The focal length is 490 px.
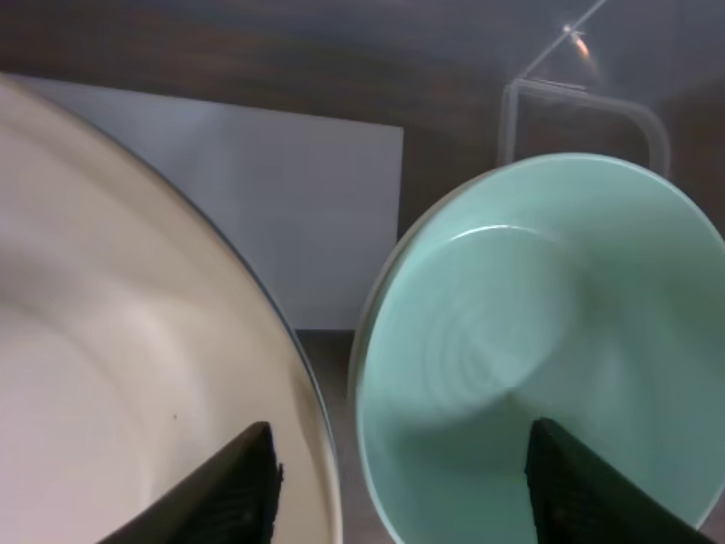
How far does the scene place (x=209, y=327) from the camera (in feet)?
0.409

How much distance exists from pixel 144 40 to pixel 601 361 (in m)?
0.190

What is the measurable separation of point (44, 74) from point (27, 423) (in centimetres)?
10.0

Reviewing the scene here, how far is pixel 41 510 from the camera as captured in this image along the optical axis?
0.445 feet

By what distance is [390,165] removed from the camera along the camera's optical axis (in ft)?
0.578

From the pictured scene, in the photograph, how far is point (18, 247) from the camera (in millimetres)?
127

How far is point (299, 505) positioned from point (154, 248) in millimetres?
69

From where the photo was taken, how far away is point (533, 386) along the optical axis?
0.179 metres

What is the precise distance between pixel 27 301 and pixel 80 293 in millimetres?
13

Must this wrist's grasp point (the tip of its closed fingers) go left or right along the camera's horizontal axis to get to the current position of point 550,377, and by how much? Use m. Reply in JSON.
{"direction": "right", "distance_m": 0.063}

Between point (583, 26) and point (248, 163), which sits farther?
point (583, 26)

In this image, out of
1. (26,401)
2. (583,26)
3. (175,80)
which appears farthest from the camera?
(583,26)

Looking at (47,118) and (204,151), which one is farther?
(204,151)

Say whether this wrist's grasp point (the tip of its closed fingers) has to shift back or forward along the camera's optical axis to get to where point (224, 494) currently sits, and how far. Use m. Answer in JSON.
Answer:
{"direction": "back", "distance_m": 0.024}

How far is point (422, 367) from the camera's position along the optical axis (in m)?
0.170

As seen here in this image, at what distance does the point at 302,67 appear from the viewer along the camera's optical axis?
16.9 cm

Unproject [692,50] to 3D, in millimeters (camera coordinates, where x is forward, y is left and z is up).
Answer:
(204, -147, 99)

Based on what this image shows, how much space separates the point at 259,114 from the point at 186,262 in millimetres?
72

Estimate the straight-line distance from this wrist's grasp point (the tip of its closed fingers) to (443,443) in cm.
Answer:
8.5

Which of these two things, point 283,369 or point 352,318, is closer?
point 283,369

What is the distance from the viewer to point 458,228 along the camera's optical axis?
0.547 ft

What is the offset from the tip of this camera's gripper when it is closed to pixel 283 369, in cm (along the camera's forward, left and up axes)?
(2.1, 2.6, 1.1)

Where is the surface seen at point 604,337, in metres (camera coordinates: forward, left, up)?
(0.174, -0.090, -0.024)

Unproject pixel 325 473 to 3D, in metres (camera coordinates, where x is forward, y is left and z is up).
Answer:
(0.116, 0.008, -0.047)

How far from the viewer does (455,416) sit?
0.173 metres

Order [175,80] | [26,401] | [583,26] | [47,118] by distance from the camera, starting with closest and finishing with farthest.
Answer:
[47,118], [26,401], [175,80], [583,26]

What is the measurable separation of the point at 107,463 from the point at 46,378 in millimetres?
28
